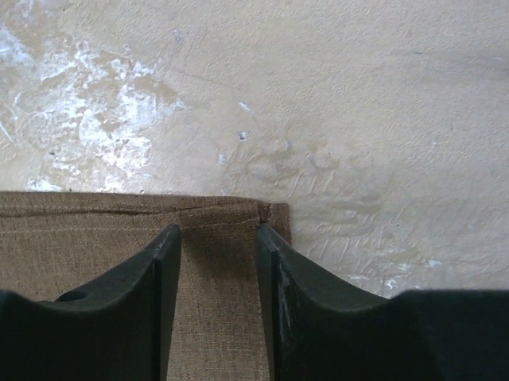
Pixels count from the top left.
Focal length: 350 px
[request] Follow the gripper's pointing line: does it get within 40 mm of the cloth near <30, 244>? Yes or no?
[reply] No.
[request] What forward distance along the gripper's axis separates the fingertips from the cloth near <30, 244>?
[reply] 1.0 cm.
